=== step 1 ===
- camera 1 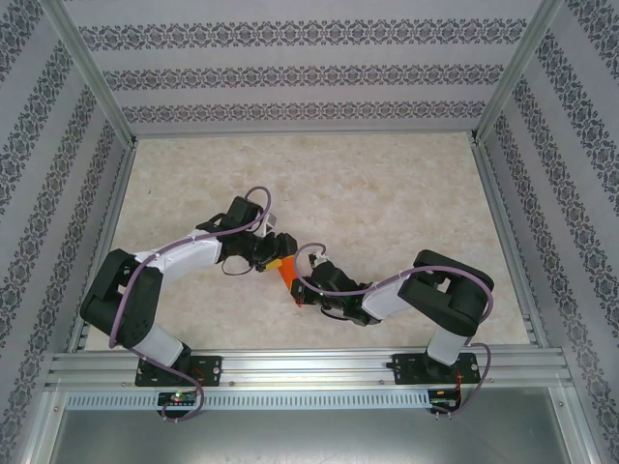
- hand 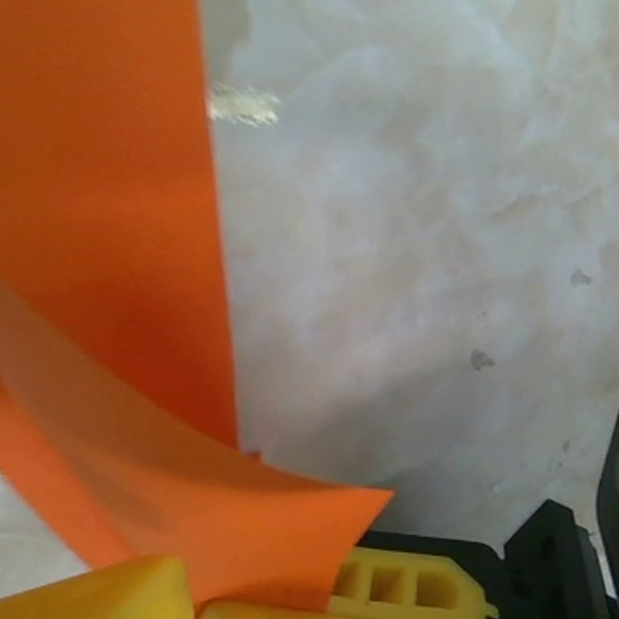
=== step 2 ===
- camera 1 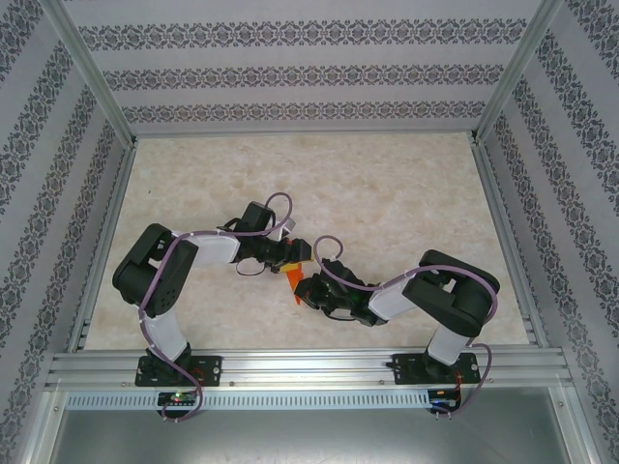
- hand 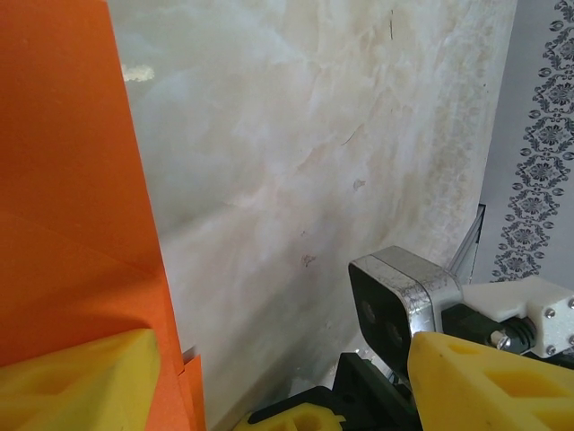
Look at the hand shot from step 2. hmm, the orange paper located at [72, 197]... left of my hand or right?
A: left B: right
A

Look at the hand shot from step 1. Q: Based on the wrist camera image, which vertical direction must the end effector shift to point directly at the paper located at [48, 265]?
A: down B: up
B

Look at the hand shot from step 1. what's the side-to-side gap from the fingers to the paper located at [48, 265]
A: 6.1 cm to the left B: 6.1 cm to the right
A

